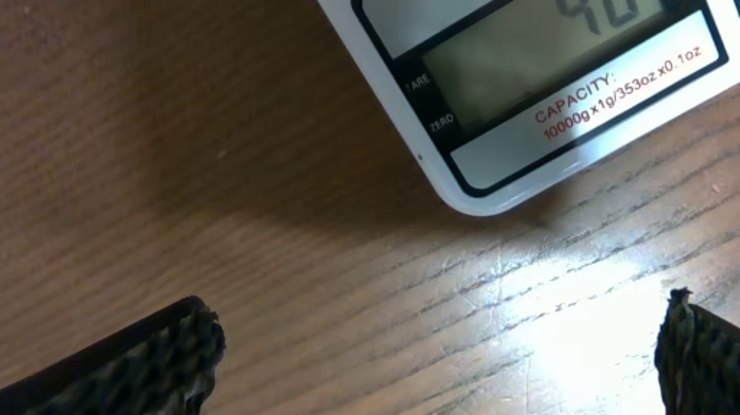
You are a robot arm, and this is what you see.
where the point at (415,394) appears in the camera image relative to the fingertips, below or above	below
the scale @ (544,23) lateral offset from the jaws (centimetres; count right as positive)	2.4
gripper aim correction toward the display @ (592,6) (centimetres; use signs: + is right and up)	3.4, 5.9
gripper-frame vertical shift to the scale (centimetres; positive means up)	5.5
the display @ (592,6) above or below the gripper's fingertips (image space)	above
